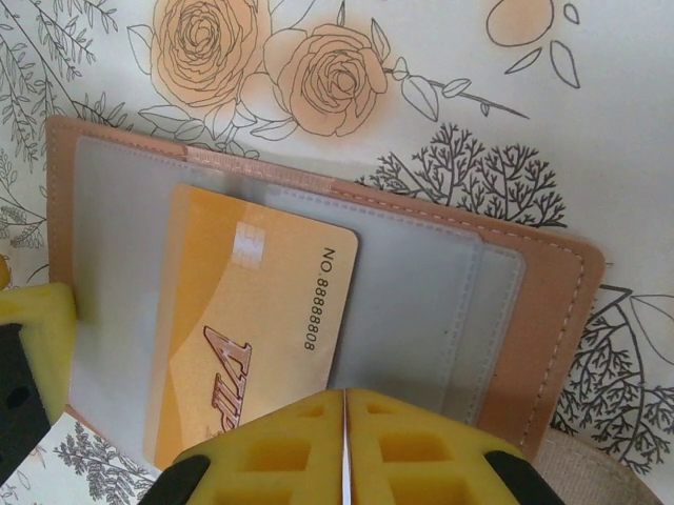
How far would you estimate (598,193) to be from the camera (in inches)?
3.20

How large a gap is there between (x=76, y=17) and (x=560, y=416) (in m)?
0.177

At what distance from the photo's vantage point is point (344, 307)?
102mm

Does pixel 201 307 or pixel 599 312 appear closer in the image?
pixel 599 312

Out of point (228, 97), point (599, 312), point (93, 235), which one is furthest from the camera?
point (93, 235)

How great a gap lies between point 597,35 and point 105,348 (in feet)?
0.527

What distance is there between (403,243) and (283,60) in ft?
0.183

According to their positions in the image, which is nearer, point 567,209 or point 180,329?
point 567,209

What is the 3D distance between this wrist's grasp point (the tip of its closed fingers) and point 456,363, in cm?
2.8

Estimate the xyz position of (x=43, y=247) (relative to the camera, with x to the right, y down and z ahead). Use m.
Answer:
(-0.108, -0.002, 0.148)

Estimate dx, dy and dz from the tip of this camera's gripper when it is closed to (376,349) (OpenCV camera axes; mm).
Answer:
(8, -12, 8)

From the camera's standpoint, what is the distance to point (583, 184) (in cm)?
8.2

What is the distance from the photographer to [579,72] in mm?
80

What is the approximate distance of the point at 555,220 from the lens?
0.085m

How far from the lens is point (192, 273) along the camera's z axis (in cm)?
11.7

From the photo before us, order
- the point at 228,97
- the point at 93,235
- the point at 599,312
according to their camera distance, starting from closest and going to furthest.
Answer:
the point at 599,312 → the point at 228,97 → the point at 93,235

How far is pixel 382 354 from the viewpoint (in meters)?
0.101

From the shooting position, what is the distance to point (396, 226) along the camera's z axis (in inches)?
3.77

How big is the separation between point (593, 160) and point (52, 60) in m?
0.163

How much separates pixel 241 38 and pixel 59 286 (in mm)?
98

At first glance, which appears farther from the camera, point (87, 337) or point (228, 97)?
point (87, 337)

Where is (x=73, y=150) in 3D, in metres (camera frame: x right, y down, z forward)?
(-0.086, -0.033, 0.132)

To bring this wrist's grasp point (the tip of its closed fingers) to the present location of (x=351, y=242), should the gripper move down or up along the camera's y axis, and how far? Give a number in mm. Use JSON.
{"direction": "up", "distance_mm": 38}

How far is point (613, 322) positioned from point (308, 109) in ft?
0.274

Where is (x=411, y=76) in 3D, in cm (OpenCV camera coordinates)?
(1.6, -4.0, 9.3)

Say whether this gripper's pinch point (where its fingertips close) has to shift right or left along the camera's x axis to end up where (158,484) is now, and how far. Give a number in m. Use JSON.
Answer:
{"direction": "left", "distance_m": 0.027}

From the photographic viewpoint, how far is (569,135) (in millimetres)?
82
